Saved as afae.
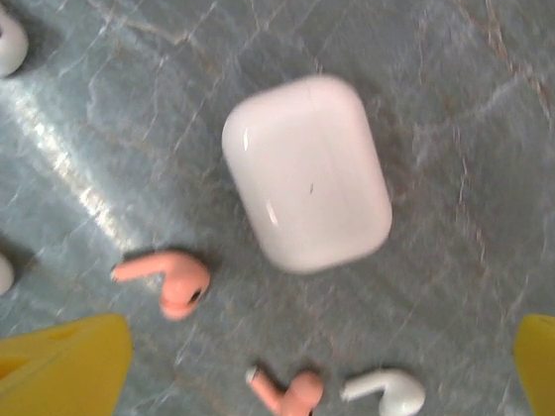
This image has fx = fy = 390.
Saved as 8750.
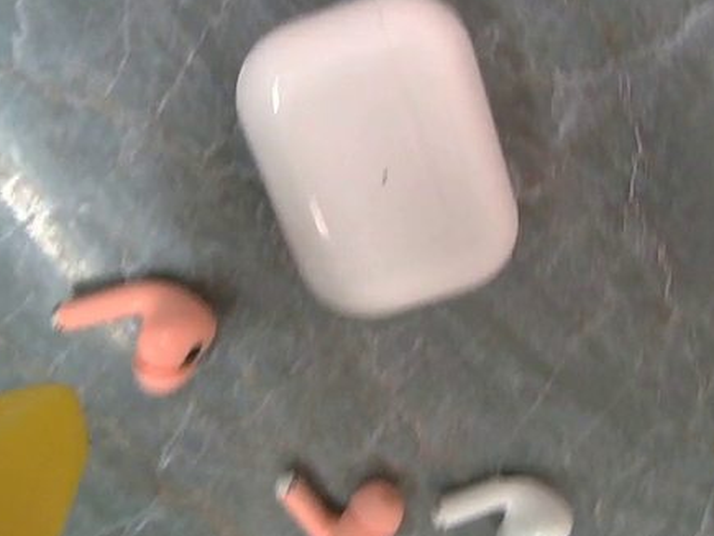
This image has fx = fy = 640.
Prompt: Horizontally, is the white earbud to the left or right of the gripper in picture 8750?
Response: right

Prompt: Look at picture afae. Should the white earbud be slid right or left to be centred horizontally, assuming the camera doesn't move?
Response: left

